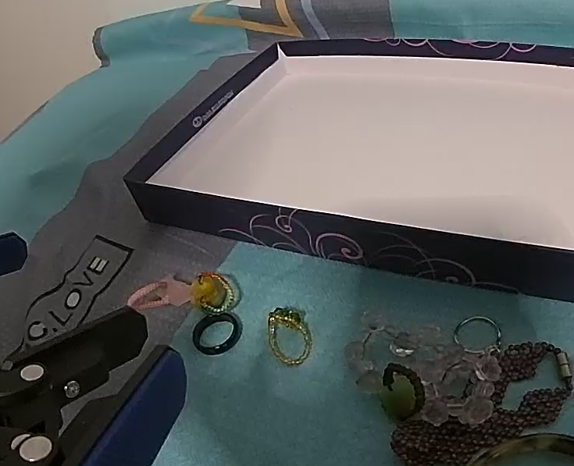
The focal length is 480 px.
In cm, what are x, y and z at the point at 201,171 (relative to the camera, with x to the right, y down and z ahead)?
(-5.6, -3.9, 30.8)

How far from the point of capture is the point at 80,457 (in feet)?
0.237

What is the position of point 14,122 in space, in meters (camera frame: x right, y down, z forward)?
(-0.681, -0.256, 1.017)

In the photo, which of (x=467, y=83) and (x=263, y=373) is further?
(x=467, y=83)

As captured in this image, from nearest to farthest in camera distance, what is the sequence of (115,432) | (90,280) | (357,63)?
(115,432), (90,280), (357,63)

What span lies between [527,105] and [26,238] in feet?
1.179

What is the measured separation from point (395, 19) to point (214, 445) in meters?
0.366

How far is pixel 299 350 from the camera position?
193mm

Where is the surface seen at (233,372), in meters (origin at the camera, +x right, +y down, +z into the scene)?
(-0.023, 0.058, 0.194)

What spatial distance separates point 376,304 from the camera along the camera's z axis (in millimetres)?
199

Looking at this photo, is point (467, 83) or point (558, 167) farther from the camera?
point (467, 83)

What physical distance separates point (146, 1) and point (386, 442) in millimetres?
586

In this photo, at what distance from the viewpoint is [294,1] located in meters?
0.430

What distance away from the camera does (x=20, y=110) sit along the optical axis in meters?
0.952

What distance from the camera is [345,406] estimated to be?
169 millimetres

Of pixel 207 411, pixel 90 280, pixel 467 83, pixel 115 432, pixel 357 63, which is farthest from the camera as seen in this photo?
pixel 357 63

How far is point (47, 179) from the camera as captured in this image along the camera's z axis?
37.6 centimetres

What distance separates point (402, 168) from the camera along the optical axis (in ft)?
0.843

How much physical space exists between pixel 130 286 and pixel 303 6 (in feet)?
1.039

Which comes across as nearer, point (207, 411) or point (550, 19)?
point (207, 411)

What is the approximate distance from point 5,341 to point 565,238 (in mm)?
306

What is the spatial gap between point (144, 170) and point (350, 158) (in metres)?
0.125

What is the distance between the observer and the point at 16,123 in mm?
1011
